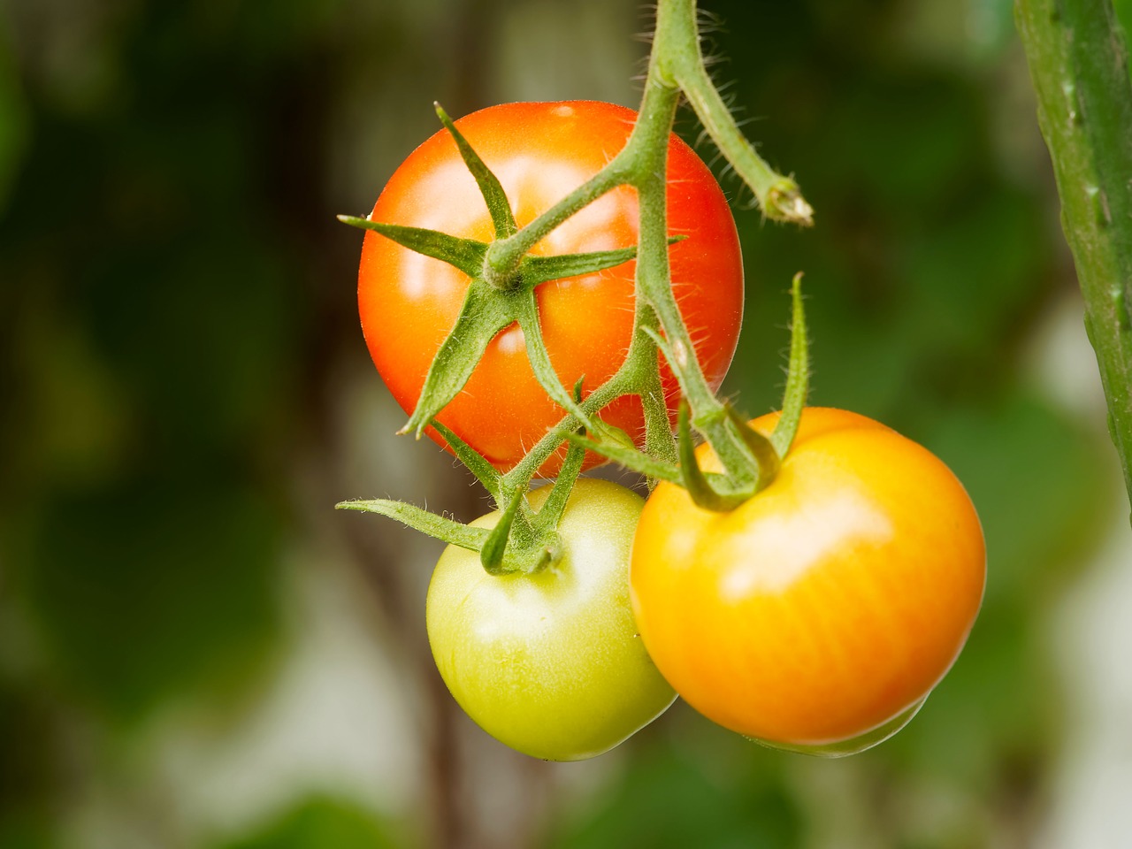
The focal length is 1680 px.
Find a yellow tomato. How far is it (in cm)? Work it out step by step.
Location: (813, 587)
Endpoints: (657, 666), (973, 506)
Apparent size = √((973 − 657)² + (666 − 506)²) = 354 px
Actual size ≈ 5.0 cm
Distance from the camera = focal length × actual size / apparent size = 1680 × 5.0 / 354 = 23.7 cm
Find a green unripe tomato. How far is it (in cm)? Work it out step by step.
Location: (550, 635)
Endpoints: (537, 755), (577, 481)
Apparent size = √((577 − 537)² + (755 − 481)²) = 277 px
Actual size ≈ 4.5 cm
Distance from the camera = focal length × actual size / apparent size = 1680 × 4.5 / 277 = 27.3 cm
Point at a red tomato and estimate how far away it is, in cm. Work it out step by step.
Location: (565, 304)
Endpoints: (361, 318), (731, 219)
Apparent size = √((731 − 361)² + (318 − 219)²) = 383 px
Actual size ≈ 6.6 cm
Distance from the camera = focal length × actual size / apparent size = 1680 × 6.6 / 383 = 29.0 cm
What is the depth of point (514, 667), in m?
0.269
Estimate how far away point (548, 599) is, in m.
0.269
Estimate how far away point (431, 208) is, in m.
0.293
